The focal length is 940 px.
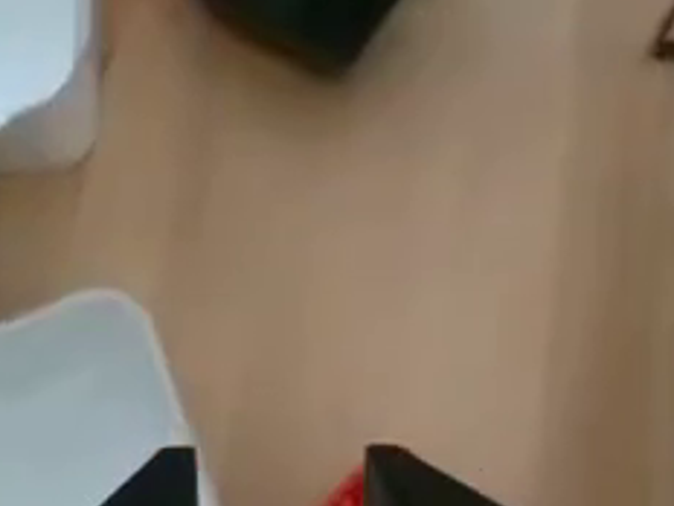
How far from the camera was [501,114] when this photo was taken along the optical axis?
0.49m

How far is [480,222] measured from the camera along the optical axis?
470mm

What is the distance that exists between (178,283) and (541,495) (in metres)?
0.19

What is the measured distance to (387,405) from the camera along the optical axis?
1.442 ft

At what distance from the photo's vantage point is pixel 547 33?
0.50 metres

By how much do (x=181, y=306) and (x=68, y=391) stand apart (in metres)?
0.07

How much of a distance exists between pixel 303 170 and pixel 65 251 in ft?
0.41

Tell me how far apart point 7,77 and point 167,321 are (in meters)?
0.15

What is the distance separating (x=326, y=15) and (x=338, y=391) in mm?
196

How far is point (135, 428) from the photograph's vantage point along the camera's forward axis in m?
0.43

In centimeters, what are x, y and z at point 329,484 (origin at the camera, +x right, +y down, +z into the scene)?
(-0.4, 10.5, 42.7)

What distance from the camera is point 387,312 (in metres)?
0.45

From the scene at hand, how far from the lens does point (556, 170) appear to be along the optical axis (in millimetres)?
480

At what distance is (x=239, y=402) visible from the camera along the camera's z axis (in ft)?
1.44

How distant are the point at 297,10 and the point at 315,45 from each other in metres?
0.04

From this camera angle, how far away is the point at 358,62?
49.6 cm

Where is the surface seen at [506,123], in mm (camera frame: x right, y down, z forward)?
(81, -62, 487)

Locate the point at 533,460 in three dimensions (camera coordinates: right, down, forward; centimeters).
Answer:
(8.7, 9.4, 43.4)
